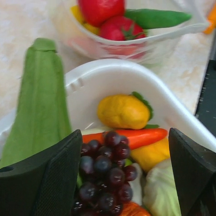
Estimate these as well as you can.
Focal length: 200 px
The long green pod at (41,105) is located 97 mm from the end effector's fingertips.
